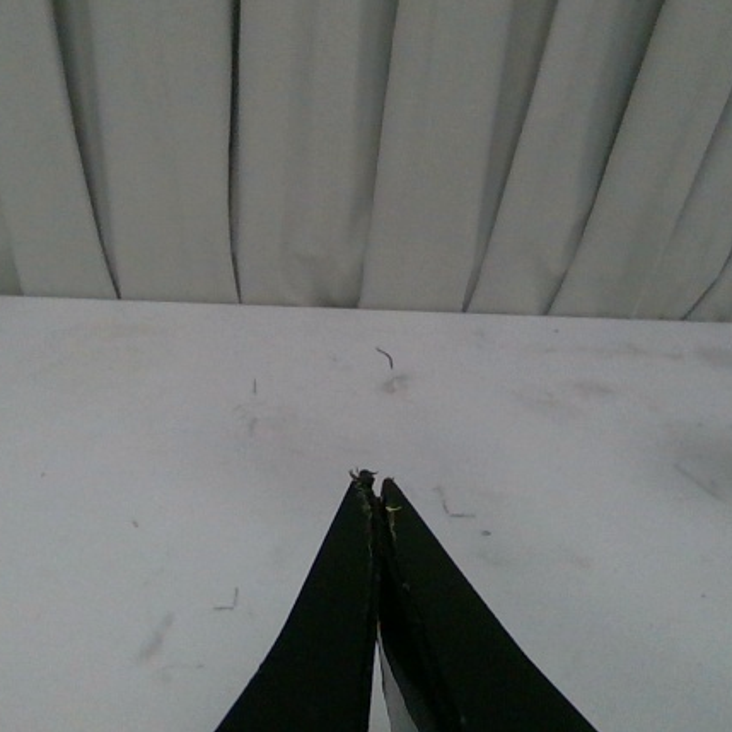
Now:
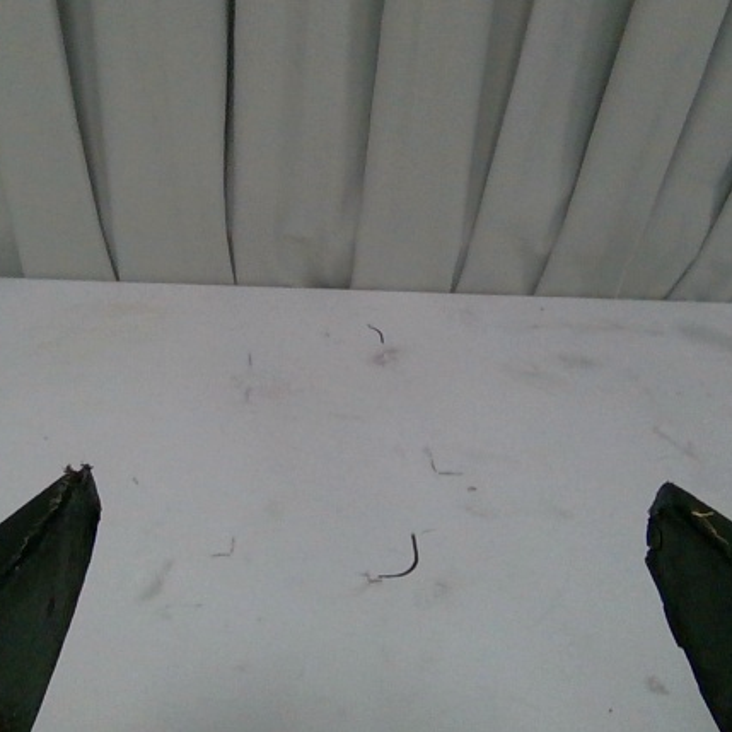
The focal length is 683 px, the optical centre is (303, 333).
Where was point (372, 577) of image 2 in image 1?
hidden
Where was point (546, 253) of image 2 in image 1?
[562, 272]
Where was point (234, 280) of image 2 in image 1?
[239, 299]
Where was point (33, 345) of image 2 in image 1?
[30, 370]
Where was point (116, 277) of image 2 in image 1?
[117, 295]
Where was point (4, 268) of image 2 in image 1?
[2, 285]
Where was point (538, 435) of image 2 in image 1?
[554, 472]
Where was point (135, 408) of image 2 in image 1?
[135, 441]
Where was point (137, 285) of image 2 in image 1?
[138, 304]
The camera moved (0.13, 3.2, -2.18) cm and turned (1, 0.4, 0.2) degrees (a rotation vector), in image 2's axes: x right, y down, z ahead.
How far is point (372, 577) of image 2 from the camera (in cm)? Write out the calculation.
In image 1: hidden, so can't triangulate
Depth by eye ~ 40.1 cm
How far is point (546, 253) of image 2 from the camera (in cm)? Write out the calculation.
In image 1: (562, 272)
Lens distortion: small
Corrected for the turn = (562, 272) rotated by (-1, -0.4, -0.2) degrees = (556, 283)
Parallax in y = 283 - 253 = 30 px
Pixels from centre = 283 - 333 = -50 px
Depth = (focal length * move down - pixels from centre * move ahead) / parallax = (683 * 3.2 - (-50) * (-2.18)) / 30 = (2185.6 - 109) / 30 = 2076.6 / 30 = 69.2 cm
